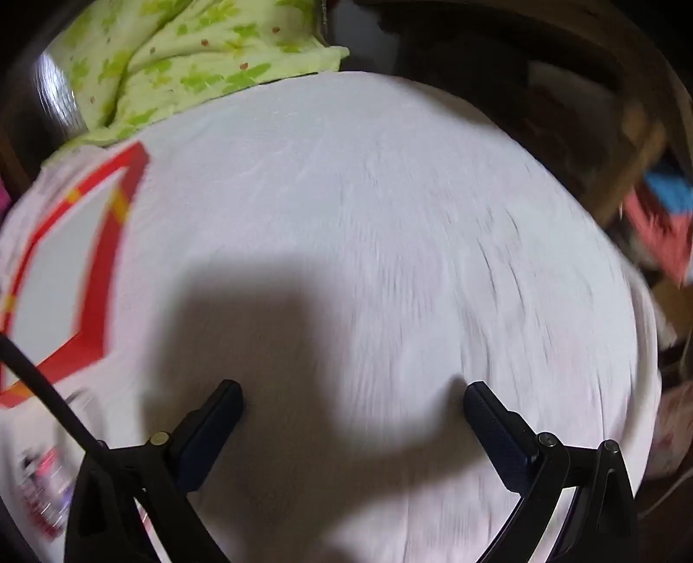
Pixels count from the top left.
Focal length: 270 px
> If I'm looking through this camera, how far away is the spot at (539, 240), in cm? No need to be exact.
16
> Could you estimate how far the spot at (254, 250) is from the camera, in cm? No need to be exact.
15
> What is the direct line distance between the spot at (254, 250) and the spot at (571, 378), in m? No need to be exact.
0.21
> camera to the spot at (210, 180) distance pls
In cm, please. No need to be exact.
19
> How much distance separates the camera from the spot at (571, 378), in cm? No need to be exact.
11
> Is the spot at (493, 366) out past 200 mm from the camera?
Nope
